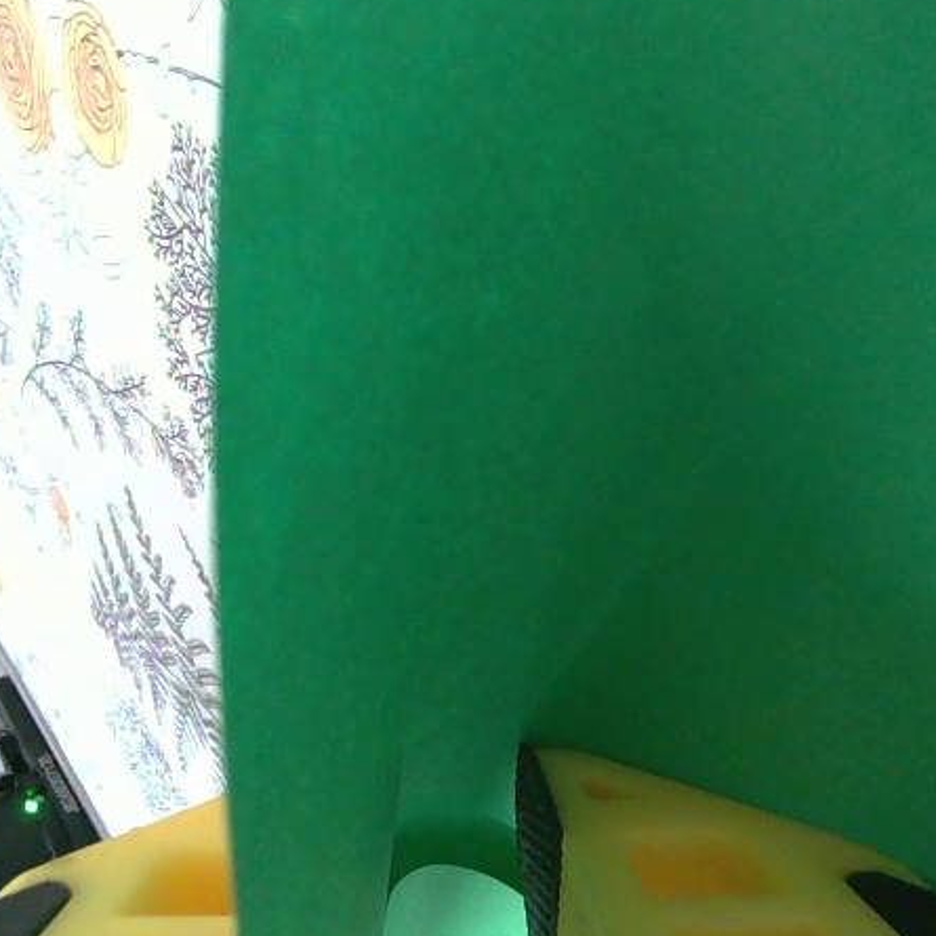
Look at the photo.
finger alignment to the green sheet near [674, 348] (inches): 0.6 right; 2.1 up
